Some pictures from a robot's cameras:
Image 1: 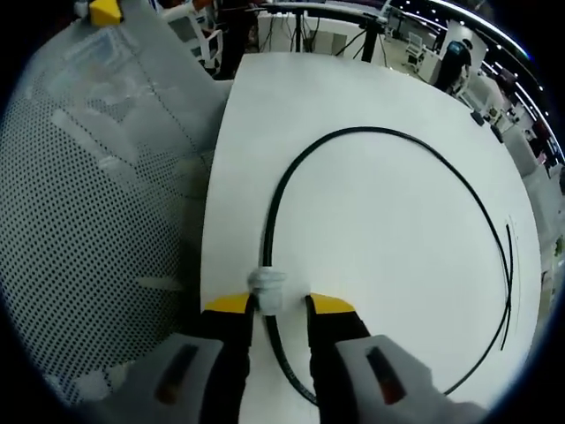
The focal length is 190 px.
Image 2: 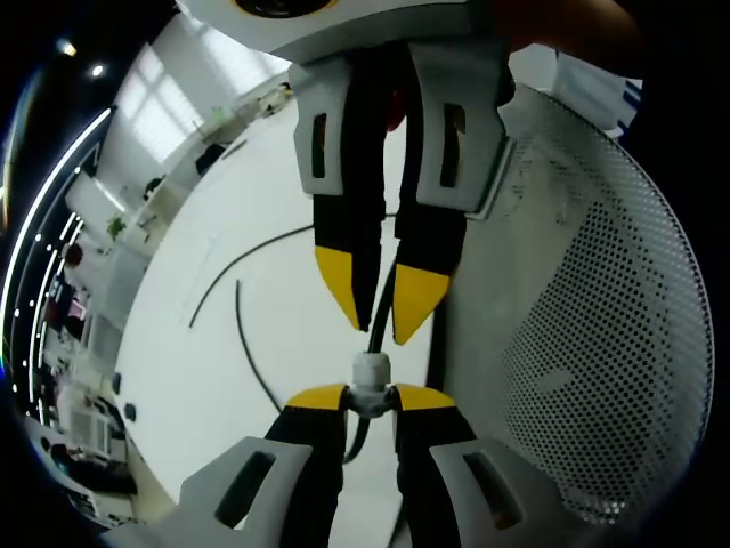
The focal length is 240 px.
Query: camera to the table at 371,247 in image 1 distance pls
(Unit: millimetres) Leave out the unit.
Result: 138
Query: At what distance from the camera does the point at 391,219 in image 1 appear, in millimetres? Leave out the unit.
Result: 149
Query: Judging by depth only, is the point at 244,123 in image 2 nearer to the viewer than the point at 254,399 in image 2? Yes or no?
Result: No.
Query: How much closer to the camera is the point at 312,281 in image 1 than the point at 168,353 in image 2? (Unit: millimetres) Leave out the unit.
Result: 289
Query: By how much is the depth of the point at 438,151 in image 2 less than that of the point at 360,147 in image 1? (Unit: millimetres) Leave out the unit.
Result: 123
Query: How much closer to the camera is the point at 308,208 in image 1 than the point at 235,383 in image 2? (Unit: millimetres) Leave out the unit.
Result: 169
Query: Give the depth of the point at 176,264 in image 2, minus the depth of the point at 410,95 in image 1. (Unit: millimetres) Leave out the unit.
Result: 333
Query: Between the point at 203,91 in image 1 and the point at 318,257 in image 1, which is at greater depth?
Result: point at 203,91 in image 1
